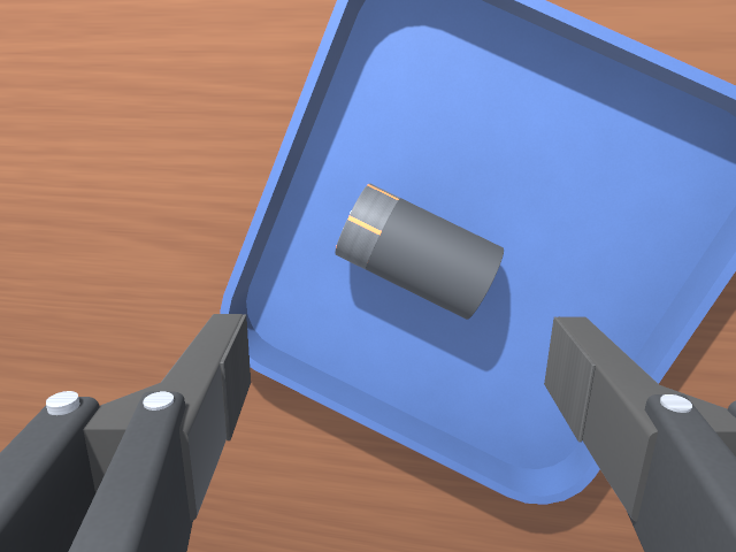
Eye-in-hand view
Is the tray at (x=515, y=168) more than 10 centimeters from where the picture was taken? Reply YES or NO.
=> YES.
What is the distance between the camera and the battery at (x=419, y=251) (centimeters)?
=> About 21.1 centimeters.
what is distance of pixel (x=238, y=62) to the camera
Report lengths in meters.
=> About 0.241 meters.
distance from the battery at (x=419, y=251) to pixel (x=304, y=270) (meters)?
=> About 0.067 meters.
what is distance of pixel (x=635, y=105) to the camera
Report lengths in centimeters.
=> About 21.6 centimeters.
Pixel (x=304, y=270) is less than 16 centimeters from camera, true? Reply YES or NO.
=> NO.
